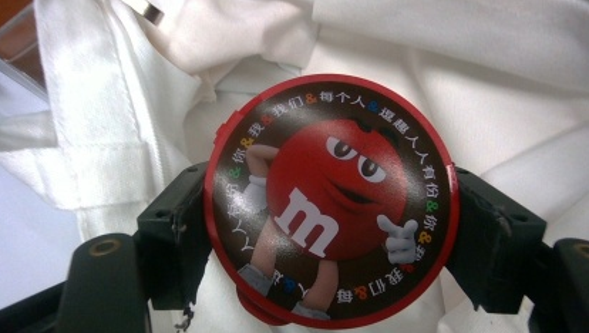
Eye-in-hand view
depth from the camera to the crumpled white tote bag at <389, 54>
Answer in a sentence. The distance between the lens and the crumpled white tote bag at <389, 54> is 208 millimetres.
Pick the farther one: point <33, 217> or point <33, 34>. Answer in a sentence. For point <33, 217> versus point <33, 34>, the deeper object is point <33, 217>.
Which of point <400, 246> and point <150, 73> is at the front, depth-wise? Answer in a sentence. In the depth comparison of point <400, 246> and point <150, 73>, the closer one is point <400, 246>.
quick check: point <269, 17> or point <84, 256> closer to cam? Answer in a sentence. Out of point <269, 17> and point <84, 256>, closest to the camera is point <84, 256>.
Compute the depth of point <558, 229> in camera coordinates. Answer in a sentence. The distance from the camera to point <558, 229> is 161 millimetres.
